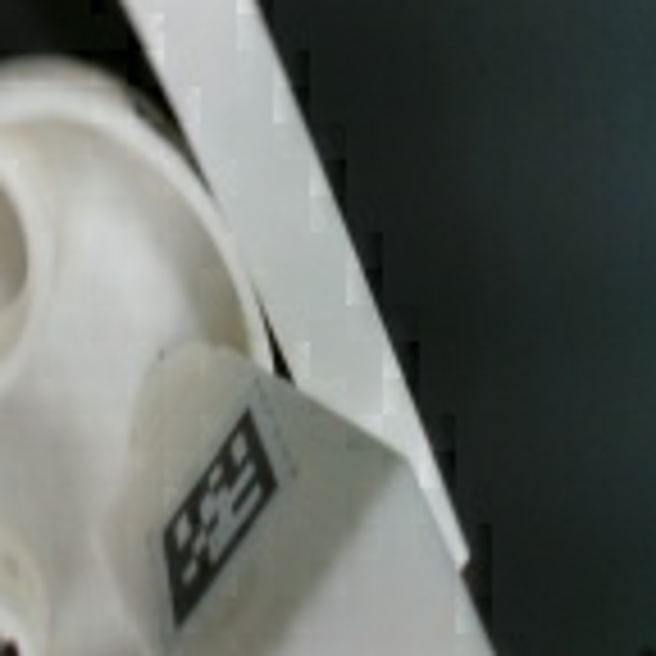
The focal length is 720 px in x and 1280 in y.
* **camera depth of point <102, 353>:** 17.0 centimeters
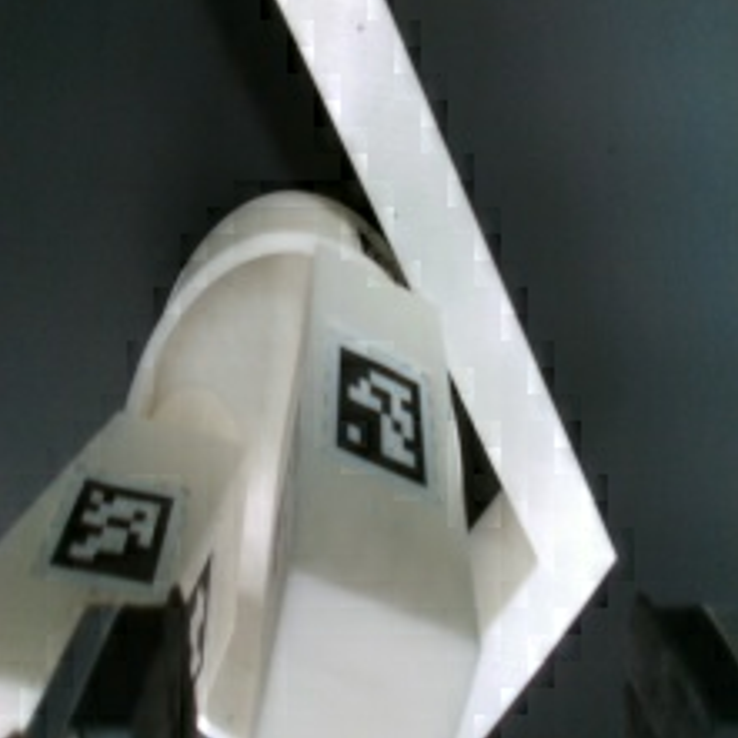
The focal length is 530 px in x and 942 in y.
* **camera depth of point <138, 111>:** 15.5 centimeters
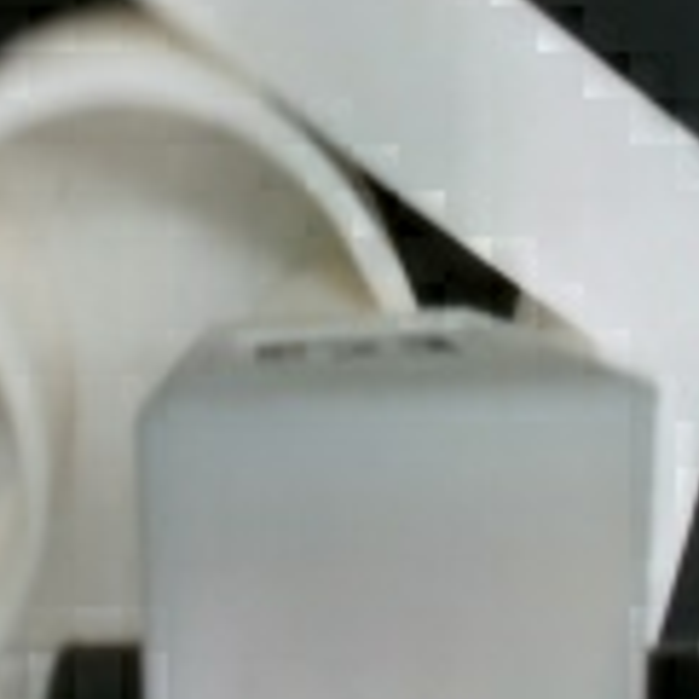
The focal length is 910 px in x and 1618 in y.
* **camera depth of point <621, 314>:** 13.4 centimeters
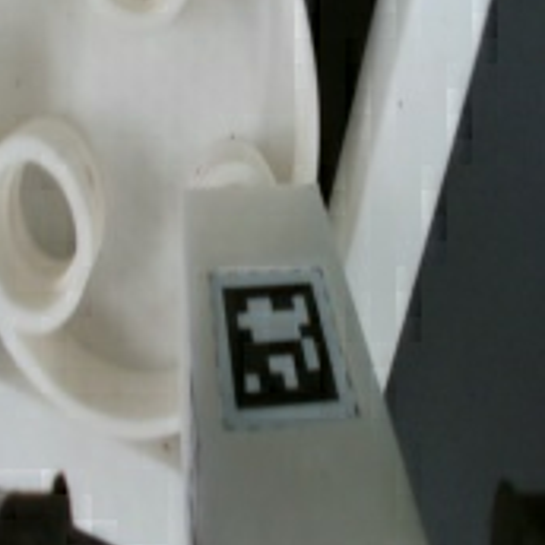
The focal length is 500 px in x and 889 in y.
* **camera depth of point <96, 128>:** 15.8 centimeters
